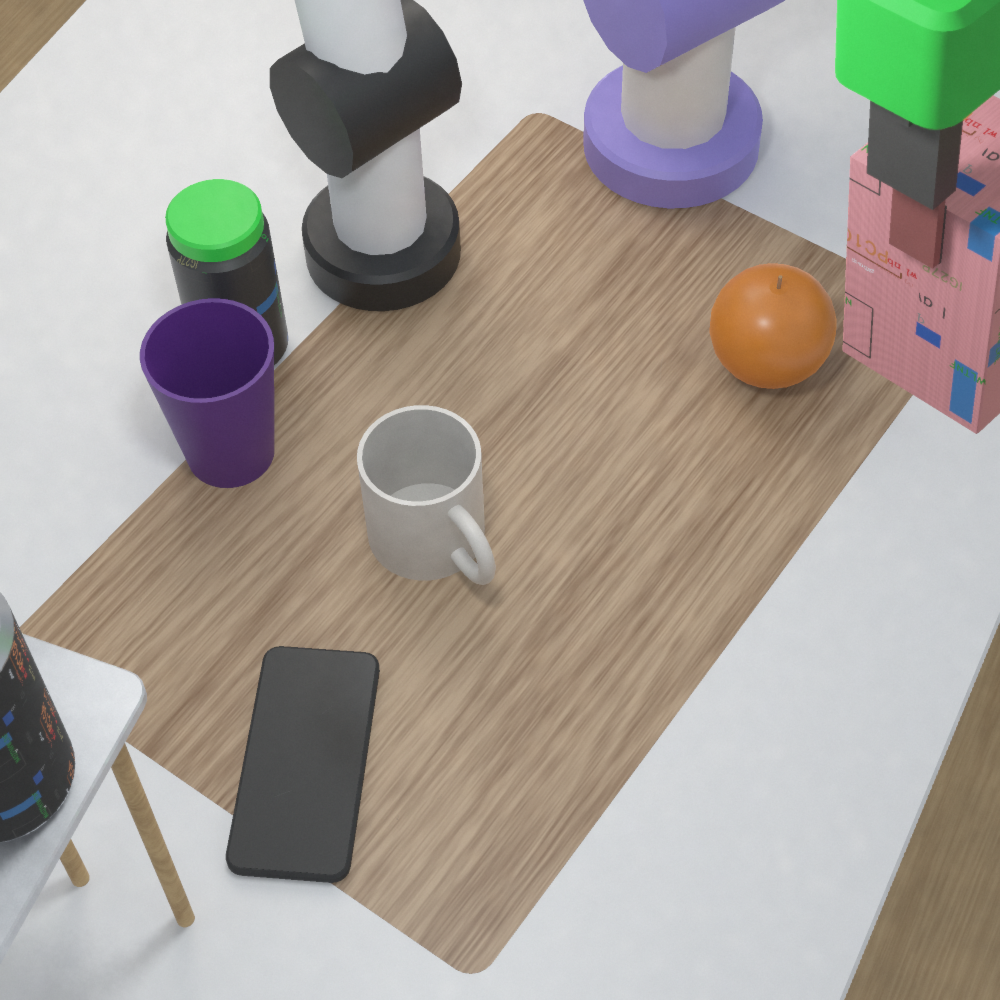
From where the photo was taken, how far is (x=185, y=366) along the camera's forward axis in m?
1.15

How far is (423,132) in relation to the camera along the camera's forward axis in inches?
52.76

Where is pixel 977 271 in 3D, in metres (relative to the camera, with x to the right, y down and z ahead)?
(0.193, -0.093, 0.753)

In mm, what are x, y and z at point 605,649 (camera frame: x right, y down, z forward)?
(62, 88, 1093)

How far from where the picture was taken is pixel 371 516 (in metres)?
1.09

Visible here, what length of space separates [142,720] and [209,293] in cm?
26.4

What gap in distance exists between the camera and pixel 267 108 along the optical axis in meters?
1.36

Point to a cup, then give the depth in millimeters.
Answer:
(210, 367), 1156 millimeters

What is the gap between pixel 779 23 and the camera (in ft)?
4.59

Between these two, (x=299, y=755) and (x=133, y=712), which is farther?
(x=299, y=755)

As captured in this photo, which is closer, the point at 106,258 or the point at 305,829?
the point at 305,829

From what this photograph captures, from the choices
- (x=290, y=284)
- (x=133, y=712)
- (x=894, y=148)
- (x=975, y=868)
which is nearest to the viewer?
(x=894, y=148)

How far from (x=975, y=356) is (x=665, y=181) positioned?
1.673 ft

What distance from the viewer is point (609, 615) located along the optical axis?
1.11 meters

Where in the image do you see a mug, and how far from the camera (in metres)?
[425, 471], 1.148 metres

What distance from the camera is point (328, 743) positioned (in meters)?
1.05

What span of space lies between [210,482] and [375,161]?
0.738 ft

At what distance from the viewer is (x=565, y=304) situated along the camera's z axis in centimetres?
124.5

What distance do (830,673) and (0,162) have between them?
69.5 centimetres
